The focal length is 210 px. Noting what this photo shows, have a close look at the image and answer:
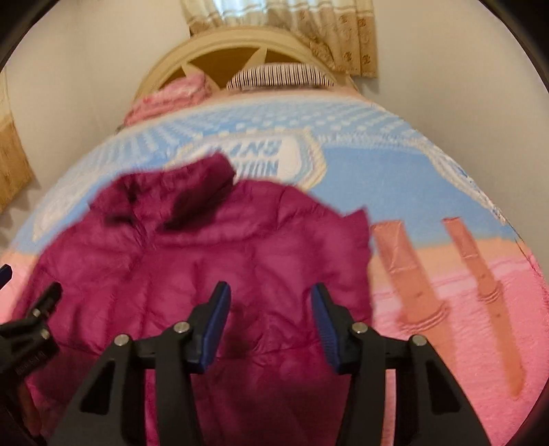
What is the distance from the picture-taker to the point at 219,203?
225 millimetres

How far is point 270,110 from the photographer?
629 millimetres

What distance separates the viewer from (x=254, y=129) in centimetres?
49.0

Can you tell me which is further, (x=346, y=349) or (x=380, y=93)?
(x=380, y=93)

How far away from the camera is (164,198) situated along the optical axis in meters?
0.27

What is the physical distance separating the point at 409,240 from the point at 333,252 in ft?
0.41

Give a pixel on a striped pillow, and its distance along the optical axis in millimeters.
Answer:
(278,75), 994 millimeters

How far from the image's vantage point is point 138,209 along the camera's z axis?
24.0 centimetres

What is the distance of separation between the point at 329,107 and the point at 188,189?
2.206ft

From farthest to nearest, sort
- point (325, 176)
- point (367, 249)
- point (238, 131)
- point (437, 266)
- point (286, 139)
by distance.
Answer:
point (238, 131)
point (286, 139)
point (325, 176)
point (437, 266)
point (367, 249)

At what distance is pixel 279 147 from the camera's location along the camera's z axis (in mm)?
393

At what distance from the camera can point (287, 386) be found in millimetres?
94

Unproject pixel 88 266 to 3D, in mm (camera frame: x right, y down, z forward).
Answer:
(-208, 37, 175)

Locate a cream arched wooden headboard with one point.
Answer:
(219, 44)

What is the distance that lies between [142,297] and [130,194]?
19.1 centimetres

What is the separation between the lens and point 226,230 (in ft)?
0.66

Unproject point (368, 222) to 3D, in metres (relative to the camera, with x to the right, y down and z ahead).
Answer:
(0.082, -0.010, 0.160)

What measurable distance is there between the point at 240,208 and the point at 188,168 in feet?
0.42

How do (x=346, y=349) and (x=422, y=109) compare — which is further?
(x=422, y=109)

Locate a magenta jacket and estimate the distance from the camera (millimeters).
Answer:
[212,260], 174 millimeters
